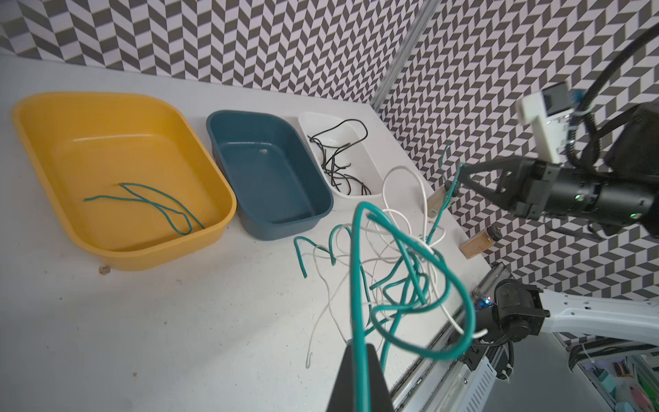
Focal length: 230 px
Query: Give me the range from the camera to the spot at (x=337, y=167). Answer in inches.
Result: I'd estimate 24.3 inches.
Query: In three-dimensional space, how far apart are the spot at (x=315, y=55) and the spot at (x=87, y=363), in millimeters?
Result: ~739 millimeters
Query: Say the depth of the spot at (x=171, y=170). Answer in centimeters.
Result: 39.6 centimeters from the camera.
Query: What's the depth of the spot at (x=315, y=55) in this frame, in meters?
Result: About 0.656 meters.
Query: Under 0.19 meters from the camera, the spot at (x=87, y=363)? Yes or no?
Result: No
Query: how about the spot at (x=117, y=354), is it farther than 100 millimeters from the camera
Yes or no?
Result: Yes
